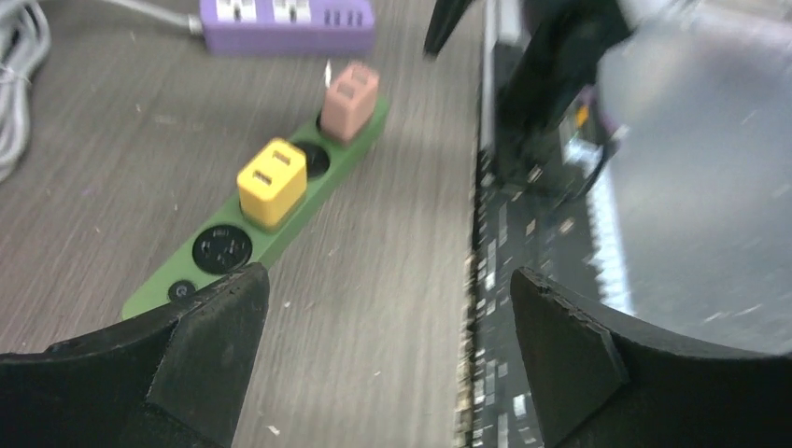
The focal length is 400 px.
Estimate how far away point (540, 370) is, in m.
0.12
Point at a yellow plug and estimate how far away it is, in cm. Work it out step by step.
Pixel: (273, 176)
Edge pixels: (245, 215), (300, 150)
Apparent size = sqrt((300 - 245)**2 + (215 - 150)**2) = 85 px
True size ~ 5.4 cm
Depth = focal length * true size / apparent size = 400 * 5.4 / 85 = 25.4 cm
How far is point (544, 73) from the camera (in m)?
0.33
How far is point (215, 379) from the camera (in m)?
0.10
